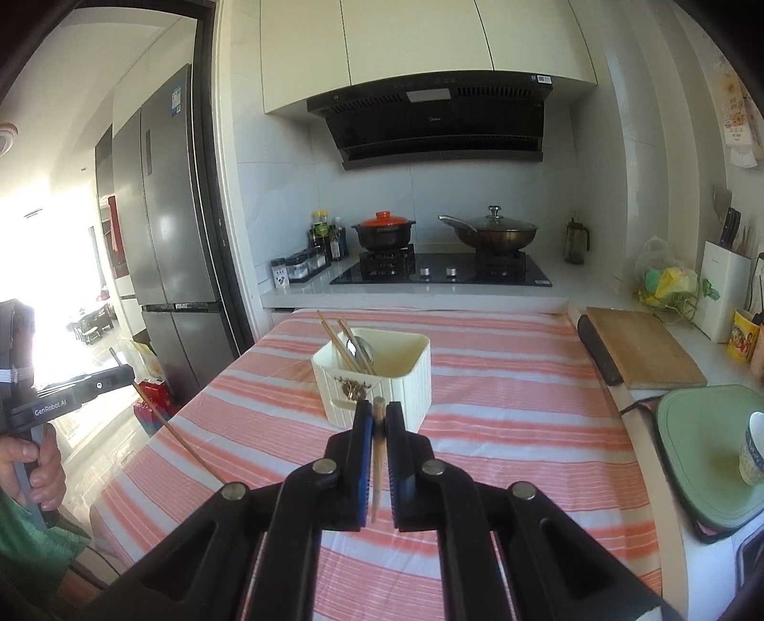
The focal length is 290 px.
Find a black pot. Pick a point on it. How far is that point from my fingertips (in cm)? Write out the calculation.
Where the fingertips would meet: pixel (379, 411), depth ≈ 12.9 cm
Black pot: pixel (388, 231), depth ≈ 104.0 cm
Forward = object depth − fingertip depth = 104.0 − 12.9 = 91.1 cm
Right of the fingertips ≈ 4.1 cm
Down from the fingertips ≈ -39.9 cm
Straight-line distance = √(forward² + right² + down²) = √(91.1² + 4.1² + (-39.9)²) = 99.5 cm
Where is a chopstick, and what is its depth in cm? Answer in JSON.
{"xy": [340, 347], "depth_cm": 49.2}
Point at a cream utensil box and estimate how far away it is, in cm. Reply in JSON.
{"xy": [401, 354], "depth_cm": 49.7}
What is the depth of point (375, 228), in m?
1.03
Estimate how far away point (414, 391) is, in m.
0.41
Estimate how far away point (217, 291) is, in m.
1.01
